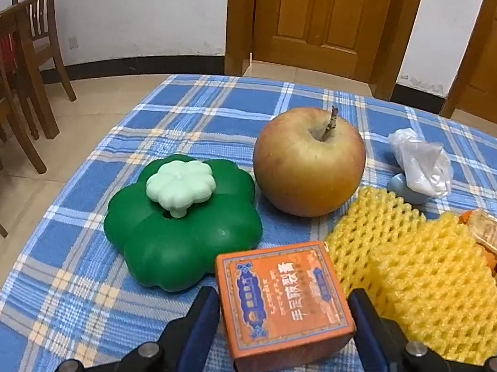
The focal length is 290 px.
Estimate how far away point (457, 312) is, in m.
0.111
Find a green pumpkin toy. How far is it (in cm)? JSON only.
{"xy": [188, 210], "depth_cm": 14.8}
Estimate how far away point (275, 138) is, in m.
0.156
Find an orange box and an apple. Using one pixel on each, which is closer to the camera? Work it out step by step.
Orange box: at (285, 308), depth ≈ 10.4 cm
Apple: at (309, 155), depth ≈ 15.2 cm
Compare the depths: 10.4 < 15.2
Closer: orange box
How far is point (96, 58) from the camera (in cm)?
139.8
